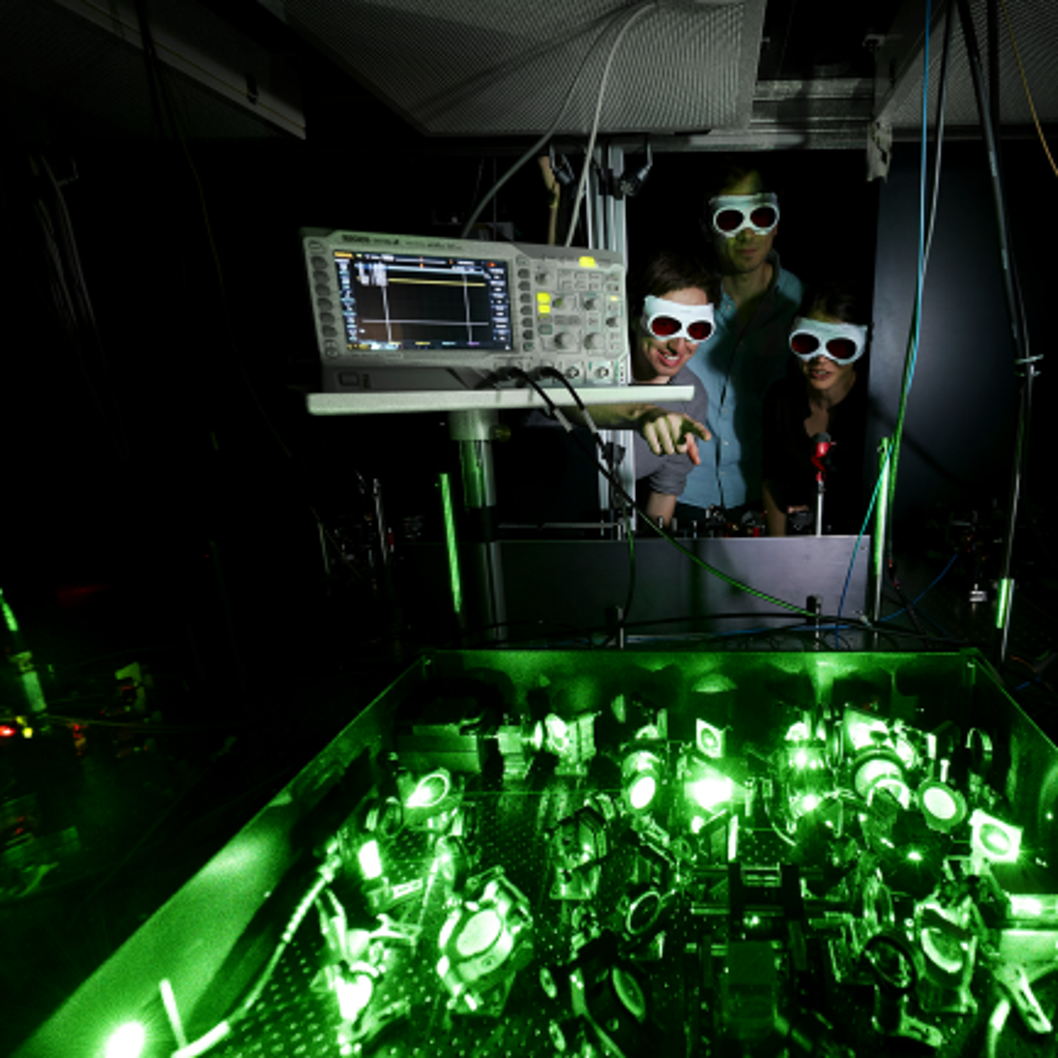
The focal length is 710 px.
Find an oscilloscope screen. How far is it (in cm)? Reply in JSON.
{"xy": [423, 301], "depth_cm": 78.7}
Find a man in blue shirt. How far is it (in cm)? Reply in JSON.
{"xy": [741, 343], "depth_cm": 159.2}
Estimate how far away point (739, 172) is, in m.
1.47
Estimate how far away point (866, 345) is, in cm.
149.3
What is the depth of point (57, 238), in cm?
100.6
